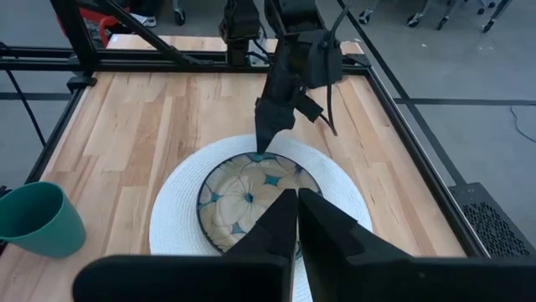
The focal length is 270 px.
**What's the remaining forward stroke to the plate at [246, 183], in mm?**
348mm

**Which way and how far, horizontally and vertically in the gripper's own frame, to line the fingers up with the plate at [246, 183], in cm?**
5.2cm left, 17.0cm down

